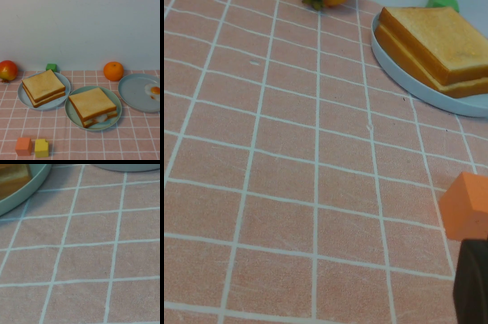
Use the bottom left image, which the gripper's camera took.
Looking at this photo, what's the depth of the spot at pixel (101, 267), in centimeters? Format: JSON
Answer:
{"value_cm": 31}
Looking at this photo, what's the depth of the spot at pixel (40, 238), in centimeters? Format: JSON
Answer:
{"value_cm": 35}
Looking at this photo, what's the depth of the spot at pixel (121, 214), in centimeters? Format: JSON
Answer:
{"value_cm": 35}
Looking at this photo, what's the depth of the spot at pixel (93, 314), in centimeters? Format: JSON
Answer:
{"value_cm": 28}
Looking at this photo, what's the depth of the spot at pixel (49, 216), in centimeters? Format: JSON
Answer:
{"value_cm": 37}
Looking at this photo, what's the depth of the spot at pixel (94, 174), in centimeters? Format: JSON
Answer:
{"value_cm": 40}
